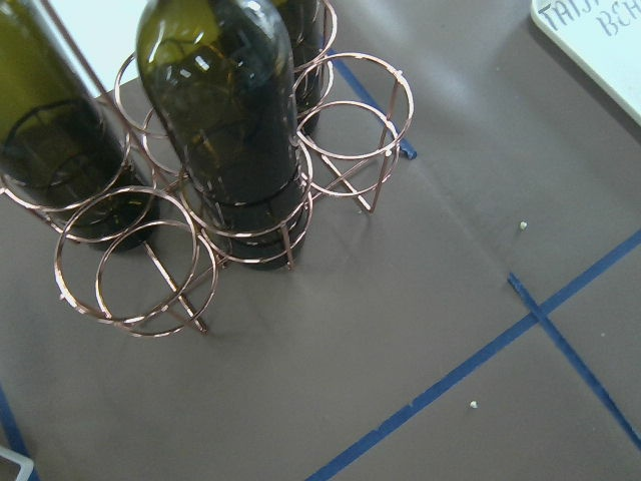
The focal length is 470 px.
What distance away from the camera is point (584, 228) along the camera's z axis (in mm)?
419

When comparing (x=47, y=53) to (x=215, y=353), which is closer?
(x=47, y=53)

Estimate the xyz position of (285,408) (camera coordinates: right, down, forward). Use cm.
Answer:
(-2.7, 12.9, 36.4)

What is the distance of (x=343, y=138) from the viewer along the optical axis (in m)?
0.444

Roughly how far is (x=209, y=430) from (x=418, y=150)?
303mm

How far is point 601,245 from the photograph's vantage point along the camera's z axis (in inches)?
16.30

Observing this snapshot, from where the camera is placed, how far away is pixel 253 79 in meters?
0.206

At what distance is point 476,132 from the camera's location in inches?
17.66

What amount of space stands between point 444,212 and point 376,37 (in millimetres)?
204

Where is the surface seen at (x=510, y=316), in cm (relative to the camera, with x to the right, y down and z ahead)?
(15.9, 6.1, 39.1)

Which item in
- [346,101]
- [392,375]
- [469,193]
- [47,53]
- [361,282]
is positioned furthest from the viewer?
[346,101]

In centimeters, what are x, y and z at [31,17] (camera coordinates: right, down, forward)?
(-14.1, -11.0, 22.6)

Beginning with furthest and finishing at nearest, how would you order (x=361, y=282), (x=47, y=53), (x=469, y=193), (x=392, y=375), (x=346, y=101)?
(x=346, y=101)
(x=469, y=193)
(x=361, y=282)
(x=392, y=375)
(x=47, y=53)

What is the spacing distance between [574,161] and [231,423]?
38.5 centimetres

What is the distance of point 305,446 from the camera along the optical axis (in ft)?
1.166

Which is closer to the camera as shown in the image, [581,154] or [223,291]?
[223,291]

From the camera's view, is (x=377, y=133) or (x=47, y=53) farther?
(x=377, y=133)

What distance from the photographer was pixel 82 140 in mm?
282

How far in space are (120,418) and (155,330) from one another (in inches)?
2.77

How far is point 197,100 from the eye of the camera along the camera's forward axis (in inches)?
8.18

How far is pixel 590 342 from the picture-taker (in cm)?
38.6

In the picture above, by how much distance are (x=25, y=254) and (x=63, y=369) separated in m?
0.108

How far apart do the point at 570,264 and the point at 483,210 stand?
8.7cm
